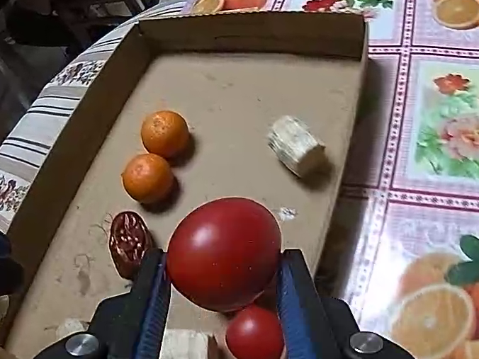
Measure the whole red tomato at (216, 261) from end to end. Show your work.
Actual size ≈ 3.2 cm
Opposite edges: (187, 297), (263, 206)
Apparent size = √((263 − 187)² + (297 − 206)²) = 119 px
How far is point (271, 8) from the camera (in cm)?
39.2
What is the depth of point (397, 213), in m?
0.24
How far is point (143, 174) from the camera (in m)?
0.28
